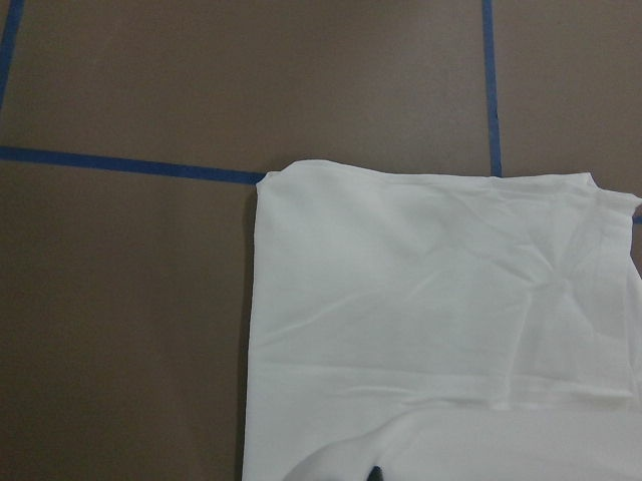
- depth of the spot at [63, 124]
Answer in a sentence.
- It's about 34.7 centimeters away.
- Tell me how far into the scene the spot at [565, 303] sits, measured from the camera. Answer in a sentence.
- I'd say 36.9 centimeters.
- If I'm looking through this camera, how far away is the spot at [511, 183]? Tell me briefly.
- Somewhere near 38.5 centimeters.
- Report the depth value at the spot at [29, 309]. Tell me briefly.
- About 31.1 centimeters.
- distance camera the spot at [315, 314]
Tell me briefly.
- 33.7 centimeters, roughly.
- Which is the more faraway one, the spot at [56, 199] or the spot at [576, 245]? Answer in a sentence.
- I'd go with the spot at [576, 245].
